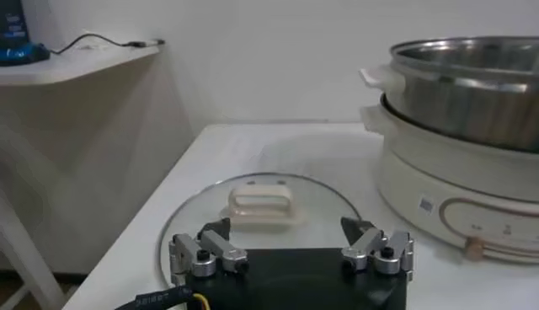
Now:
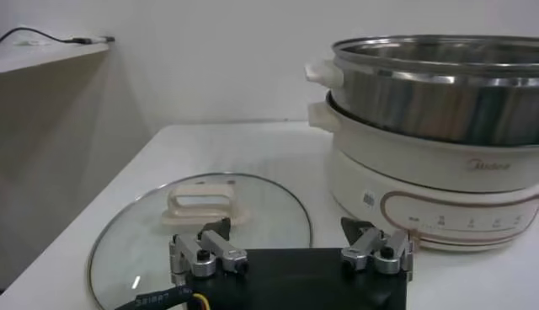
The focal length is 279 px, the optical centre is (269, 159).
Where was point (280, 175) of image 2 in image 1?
[327, 176]
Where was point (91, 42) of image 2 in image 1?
[144, 45]
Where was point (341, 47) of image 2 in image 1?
[399, 50]
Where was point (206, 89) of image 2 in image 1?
[249, 90]
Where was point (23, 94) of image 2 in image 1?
[82, 95]
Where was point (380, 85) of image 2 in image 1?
[443, 92]
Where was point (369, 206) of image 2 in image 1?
[426, 212]
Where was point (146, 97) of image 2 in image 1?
[192, 97]
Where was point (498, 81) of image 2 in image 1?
out of view
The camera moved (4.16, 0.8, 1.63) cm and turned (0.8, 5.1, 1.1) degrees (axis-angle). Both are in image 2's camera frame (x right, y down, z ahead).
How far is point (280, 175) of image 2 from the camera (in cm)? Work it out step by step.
Same point in image 1: (327, 176)
Lens distortion: small
Corrected for the turn = (327, 176) rotated by (-0.8, -5.1, -1.1) degrees = (302, 179)
Parallax in x = 302 − 280 = 22 px
Pixels from centre = 302 − 269 = 33 px
Depth = (focal length × move right − pixels from centre × move ahead) ÷ parallax = (279 × 4.16 − 33 × 1.63) ÷ 22 = (1160.64 − 53.79) ÷ 22 = 1106.85 ÷ 22 = 50.3 cm
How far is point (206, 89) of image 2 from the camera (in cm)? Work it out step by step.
Same point in image 1: (249, 90)
Lens distortion: small
Corrected for the turn = (249, 90) rotated by (-0.8, -5.1, -1.1) degrees = (223, 94)
Parallax in x = 223 − 206 = 17 px
Pixels from centre = 223 − 269 = -46 px
Depth = (focal length × move right − pixels from centre × move ahead) ÷ parallax = (279 × 4.16 − (-46) × 1.63) ÷ 17 = (1160.64 − (-74.98)) ÷ 17 = 1235.62 ÷ 17 = 72.7 cm
